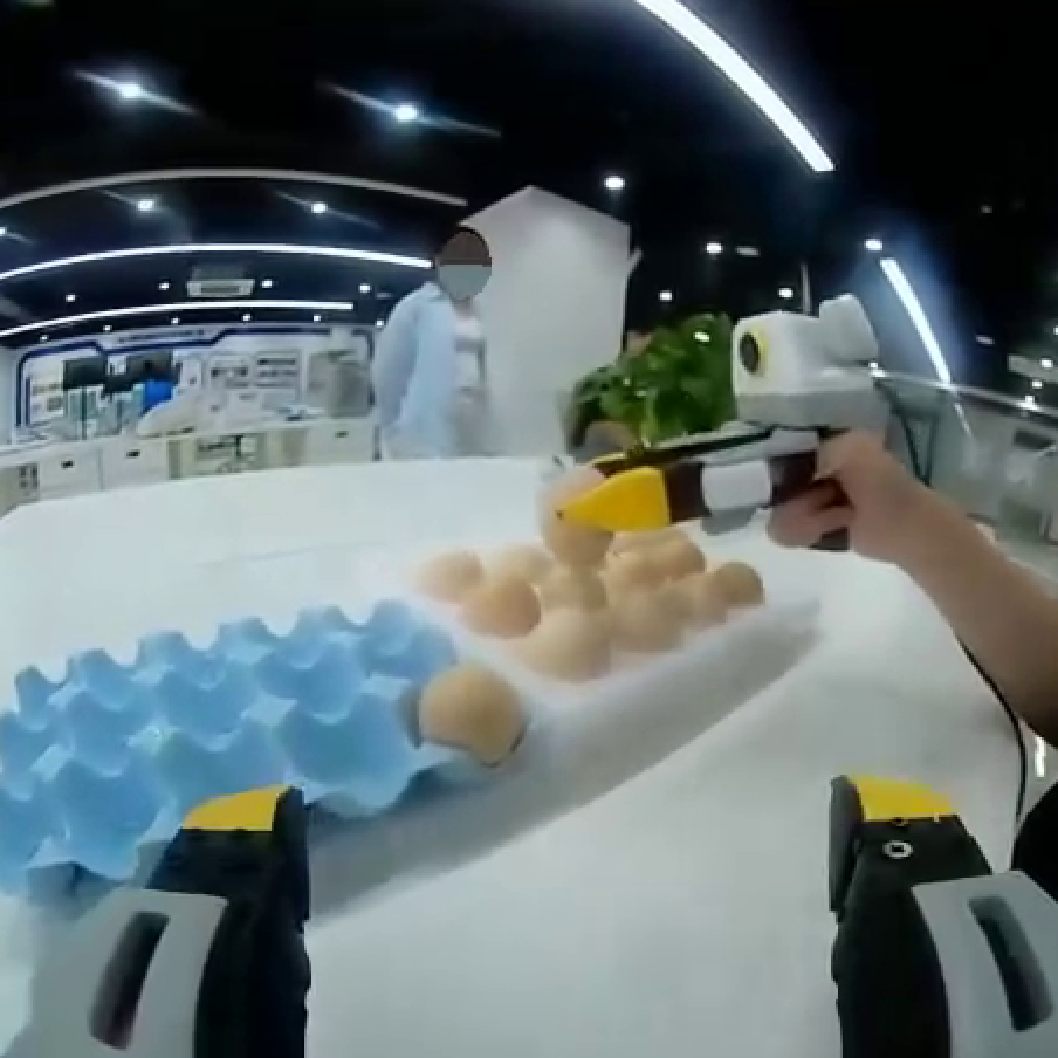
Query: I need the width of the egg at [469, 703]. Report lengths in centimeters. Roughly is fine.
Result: 4 centimeters
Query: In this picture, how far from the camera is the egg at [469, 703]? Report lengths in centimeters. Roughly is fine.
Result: 16 centimeters
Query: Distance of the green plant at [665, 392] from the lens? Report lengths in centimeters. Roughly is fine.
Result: 75 centimeters
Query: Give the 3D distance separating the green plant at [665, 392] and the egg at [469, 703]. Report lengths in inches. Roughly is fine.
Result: 28 inches
